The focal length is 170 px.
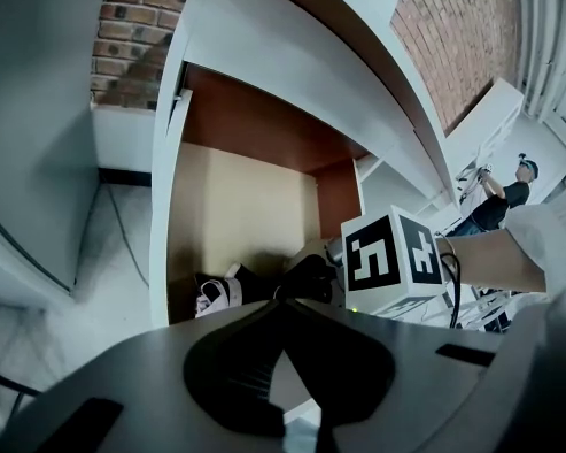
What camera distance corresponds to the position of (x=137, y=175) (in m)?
0.61

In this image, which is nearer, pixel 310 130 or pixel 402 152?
pixel 310 130

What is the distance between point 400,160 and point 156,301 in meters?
0.42

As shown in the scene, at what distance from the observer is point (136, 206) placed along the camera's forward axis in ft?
1.98

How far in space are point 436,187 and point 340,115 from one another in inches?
22.16

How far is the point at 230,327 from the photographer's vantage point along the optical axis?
73mm

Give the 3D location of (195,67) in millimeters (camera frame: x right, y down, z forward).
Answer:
(-78, -143, 111)

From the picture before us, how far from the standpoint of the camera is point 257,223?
0.28 m

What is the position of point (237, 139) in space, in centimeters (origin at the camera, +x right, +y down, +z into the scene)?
(-6.6, -12.5, 22.9)

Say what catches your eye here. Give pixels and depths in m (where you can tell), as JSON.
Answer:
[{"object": "umbrella", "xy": [253, 289]}, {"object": "brick wall", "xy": [470, 8]}, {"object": "drawer", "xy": [241, 213], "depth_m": 0.261}]

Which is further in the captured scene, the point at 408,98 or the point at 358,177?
the point at 358,177

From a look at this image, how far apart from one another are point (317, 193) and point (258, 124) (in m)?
0.20

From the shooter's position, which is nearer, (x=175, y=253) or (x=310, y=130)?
(x=175, y=253)

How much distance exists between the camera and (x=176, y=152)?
0.411ft

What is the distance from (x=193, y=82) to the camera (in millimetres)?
126

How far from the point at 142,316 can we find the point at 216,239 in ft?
1.94

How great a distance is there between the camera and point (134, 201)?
0.60 m

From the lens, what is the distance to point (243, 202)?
0.869 feet
